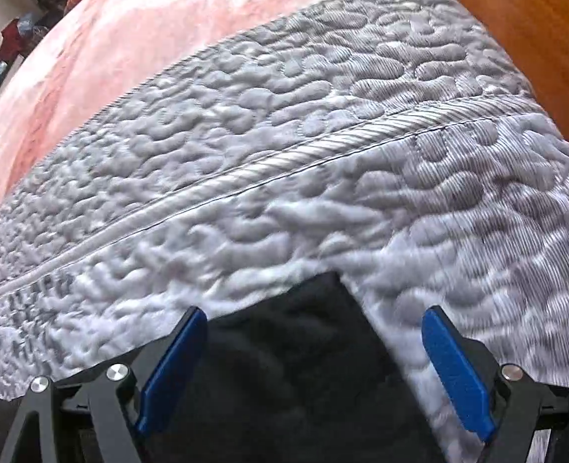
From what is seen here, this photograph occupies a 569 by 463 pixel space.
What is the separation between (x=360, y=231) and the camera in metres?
0.146

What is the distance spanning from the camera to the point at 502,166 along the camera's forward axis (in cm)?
12.8

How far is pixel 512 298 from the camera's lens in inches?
4.46

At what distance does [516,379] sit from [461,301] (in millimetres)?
66

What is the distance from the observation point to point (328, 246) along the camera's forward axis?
14.9cm

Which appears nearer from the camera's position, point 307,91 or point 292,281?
point 292,281

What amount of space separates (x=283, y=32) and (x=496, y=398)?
0.850ft

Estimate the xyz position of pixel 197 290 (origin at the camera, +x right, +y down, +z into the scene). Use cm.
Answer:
(-5.0, 3.3, 16.7)

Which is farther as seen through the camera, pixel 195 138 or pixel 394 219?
pixel 195 138

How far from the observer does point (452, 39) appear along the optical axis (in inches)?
6.16

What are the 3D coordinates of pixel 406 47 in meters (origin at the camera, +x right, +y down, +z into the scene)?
(0.079, -0.124, 0.166)

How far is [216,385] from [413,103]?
0.181m

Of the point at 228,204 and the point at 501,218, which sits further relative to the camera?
the point at 228,204

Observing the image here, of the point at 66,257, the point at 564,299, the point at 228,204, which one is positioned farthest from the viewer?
the point at 66,257

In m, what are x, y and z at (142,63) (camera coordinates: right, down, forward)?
(-0.160, -0.181, 0.271)

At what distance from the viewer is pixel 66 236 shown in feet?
0.760

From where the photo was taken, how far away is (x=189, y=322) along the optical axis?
0.104 m

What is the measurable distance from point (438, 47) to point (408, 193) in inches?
4.44

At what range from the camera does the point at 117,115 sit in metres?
0.251

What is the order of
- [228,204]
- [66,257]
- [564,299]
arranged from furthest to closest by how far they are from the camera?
[66,257] > [228,204] > [564,299]

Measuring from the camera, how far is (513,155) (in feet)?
0.416

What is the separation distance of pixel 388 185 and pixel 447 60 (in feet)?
0.331
